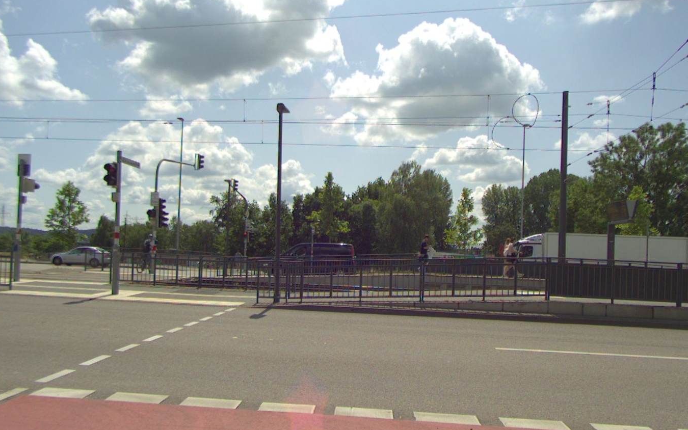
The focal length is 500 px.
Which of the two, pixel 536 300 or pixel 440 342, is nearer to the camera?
pixel 440 342

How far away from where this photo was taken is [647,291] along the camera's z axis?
11384 mm

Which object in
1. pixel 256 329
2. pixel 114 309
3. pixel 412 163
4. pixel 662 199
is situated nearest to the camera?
pixel 256 329

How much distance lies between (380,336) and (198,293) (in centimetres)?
668

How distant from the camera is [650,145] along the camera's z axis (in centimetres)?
5122

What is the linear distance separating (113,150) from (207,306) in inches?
196

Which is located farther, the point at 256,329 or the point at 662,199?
the point at 662,199

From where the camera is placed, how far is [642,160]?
60.7 meters

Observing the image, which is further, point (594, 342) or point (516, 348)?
point (594, 342)

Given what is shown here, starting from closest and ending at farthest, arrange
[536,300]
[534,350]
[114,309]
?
[534,350]
[114,309]
[536,300]

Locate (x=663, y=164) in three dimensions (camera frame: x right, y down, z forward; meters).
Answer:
(33.06, -4.99, 53.18)

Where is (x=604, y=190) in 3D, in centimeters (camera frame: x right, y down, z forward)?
(2706, -242, 5313)

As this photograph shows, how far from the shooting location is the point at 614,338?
868 cm

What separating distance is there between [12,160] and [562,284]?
15.5 metres

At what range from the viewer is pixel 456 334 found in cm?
849

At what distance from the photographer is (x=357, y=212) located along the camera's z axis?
7199cm

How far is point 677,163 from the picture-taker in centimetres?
5357

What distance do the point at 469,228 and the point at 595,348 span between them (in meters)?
35.4

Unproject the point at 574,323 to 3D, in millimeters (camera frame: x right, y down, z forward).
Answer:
(4720, 2142, 10284)

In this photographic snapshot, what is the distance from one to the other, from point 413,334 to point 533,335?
7.45ft

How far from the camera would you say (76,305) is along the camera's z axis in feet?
33.2

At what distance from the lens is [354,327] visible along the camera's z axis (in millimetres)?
8763

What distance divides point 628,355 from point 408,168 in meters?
63.6
